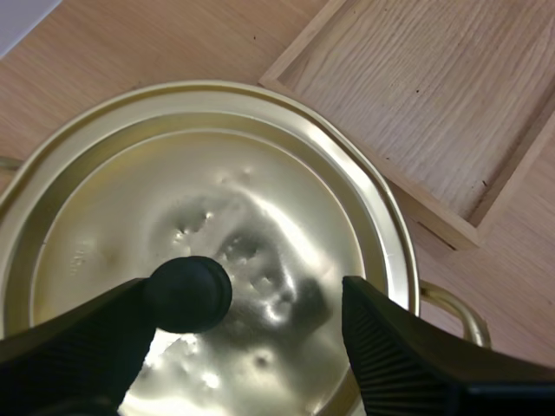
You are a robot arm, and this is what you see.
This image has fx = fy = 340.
Q1. I need the depth offset of the lid at (260, 191) relative to the black round knob at (190, 295), please. Answer in cm. Format: JSON
A1. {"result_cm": 3.5}

Q2. Give the depth of the spot at pixel (146, 55) relative to the camera. Answer in cm. Format: JSON
A2. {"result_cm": 22.2}

Q3. If you measured from the camera, would the spot at pixel (347, 344) or the spot at pixel (245, 73) be closer? Format: JSON
A3. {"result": "spot at pixel (347, 344)"}

Q4. Where along the depth axis is the spot at pixel (292, 382), counting from the camera? Answer in cm. Format: JSON
A4. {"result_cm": 12.9}

Q5. From this vantage point, how far off is the spot at pixel (162, 194)? Answer in cm. Format: JSON
A5. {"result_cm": 13.6}

Q6. Guess how far the spot at pixel (270, 218) is from the lens. Answer in cm. Format: JSON
A6. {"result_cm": 13.6}

